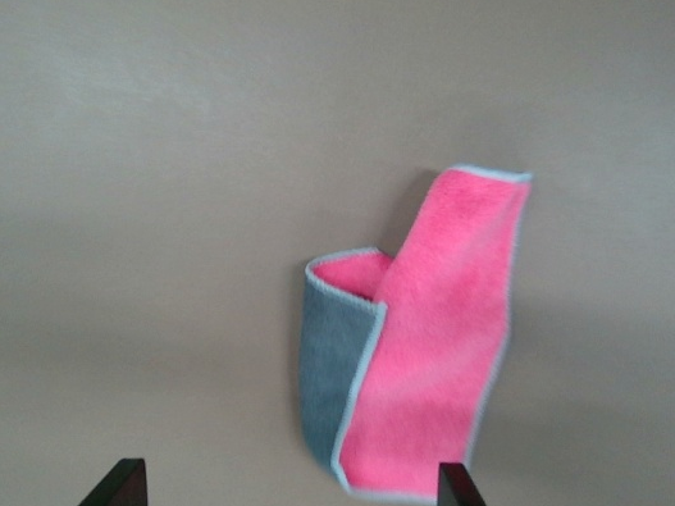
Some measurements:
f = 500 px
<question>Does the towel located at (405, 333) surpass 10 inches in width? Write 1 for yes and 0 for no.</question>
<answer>0</answer>
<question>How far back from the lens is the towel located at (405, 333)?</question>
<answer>~310 millimeters</answer>
